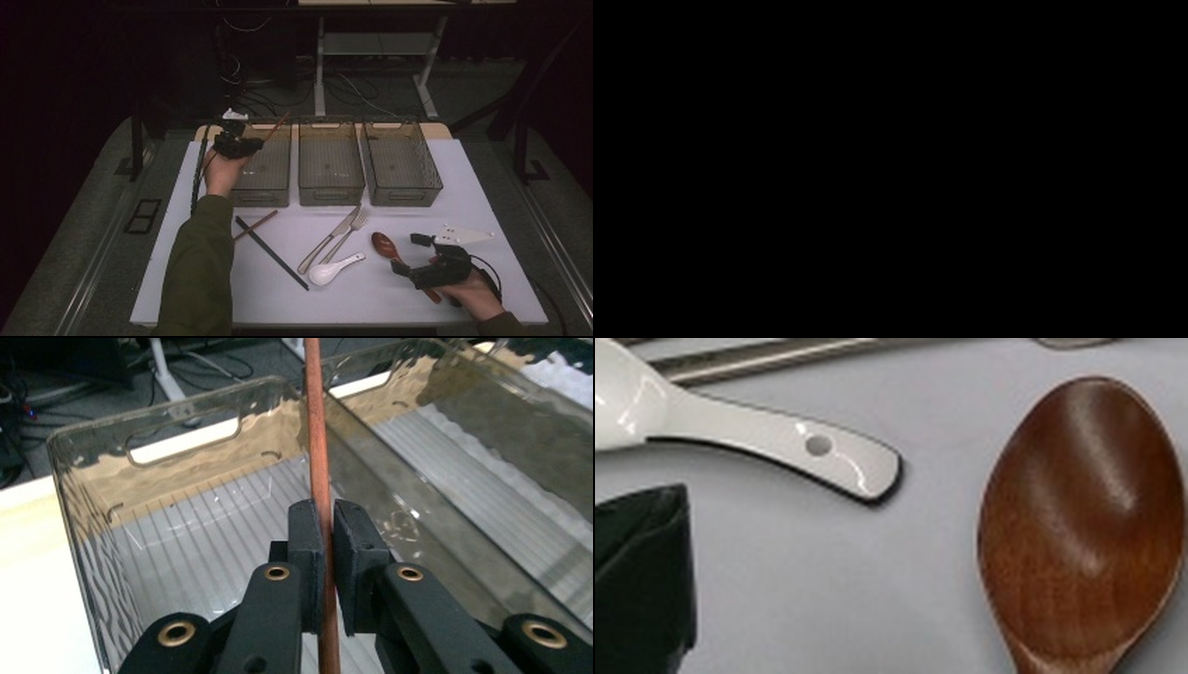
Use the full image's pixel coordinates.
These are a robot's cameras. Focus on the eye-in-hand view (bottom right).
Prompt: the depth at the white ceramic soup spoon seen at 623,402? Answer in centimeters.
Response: 20.4 cm

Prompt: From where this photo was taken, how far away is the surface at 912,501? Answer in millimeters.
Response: 171 mm

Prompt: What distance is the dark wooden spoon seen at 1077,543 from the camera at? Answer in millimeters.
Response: 141 mm

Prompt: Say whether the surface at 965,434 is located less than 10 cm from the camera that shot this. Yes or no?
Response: No

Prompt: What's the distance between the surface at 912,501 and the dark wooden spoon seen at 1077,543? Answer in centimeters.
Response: 4.5 cm

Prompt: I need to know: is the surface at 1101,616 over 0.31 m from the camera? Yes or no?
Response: No

